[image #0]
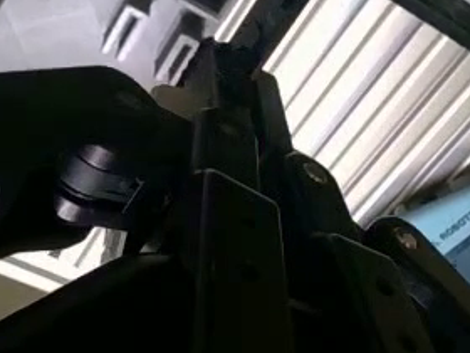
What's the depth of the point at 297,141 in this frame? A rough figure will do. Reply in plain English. Close to 18 inches.
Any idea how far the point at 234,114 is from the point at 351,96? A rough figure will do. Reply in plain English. 13 inches
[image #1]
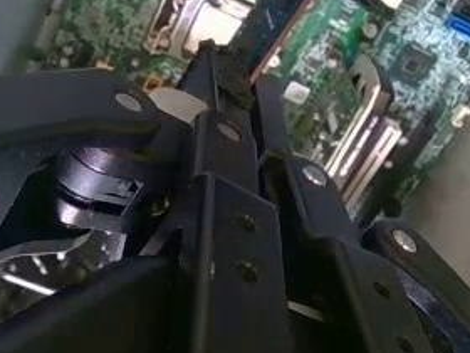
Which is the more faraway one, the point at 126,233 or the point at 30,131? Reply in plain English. The point at 126,233 sits farther back.
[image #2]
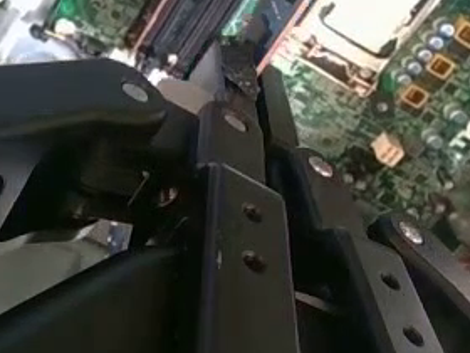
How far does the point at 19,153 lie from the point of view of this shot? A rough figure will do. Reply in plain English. Depth: 4 inches.
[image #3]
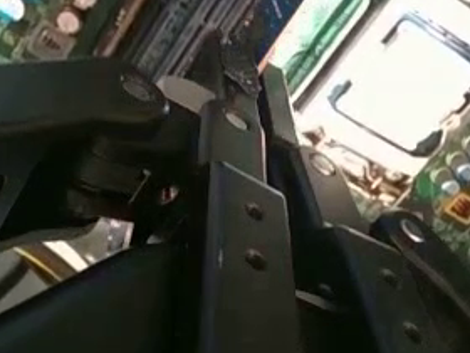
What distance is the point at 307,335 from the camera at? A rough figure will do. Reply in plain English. Estimated at 3 inches.
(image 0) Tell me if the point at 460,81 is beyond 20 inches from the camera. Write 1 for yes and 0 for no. 0
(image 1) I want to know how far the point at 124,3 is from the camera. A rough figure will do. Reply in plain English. I'd say 15 inches.
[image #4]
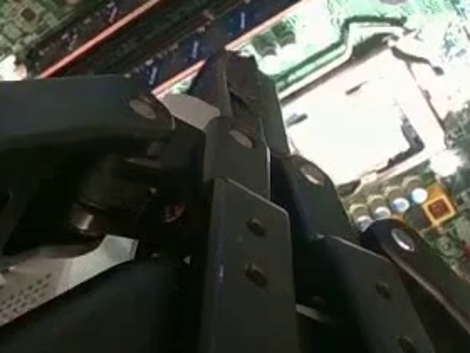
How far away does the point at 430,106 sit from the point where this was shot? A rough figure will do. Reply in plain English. I'd estimate 9 inches.
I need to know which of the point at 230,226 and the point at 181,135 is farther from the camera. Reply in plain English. The point at 181,135, I'd say.
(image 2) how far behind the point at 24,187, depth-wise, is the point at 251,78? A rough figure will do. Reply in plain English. The point at 251,78 is 2 inches farther back.
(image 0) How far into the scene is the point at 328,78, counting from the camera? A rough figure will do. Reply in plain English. 17 inches, roughly.
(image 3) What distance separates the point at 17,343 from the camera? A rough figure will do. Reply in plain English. Approximately 3 inches.
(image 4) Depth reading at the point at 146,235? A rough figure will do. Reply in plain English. About 4 inches from the camera.
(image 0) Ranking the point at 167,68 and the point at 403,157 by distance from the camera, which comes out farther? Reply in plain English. The point at 403,157 is more distant.
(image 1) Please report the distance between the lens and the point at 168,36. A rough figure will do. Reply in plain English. 15 inches, roughly.
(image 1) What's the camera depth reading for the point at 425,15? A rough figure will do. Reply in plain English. Around 15 inches.
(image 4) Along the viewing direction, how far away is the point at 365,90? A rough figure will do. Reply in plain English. About 9 inches from the camera.
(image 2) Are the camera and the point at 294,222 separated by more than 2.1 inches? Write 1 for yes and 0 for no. 1
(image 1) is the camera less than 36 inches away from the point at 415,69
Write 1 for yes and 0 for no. 1
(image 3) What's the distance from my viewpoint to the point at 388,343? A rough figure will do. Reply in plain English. 3 inches from the camera.
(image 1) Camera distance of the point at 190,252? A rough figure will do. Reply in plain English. About 3 inches from the camera.
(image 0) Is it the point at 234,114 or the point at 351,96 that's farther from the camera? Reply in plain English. My answer is the point at 351,96.
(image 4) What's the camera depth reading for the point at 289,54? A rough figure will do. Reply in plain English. Maybe 8 inches.
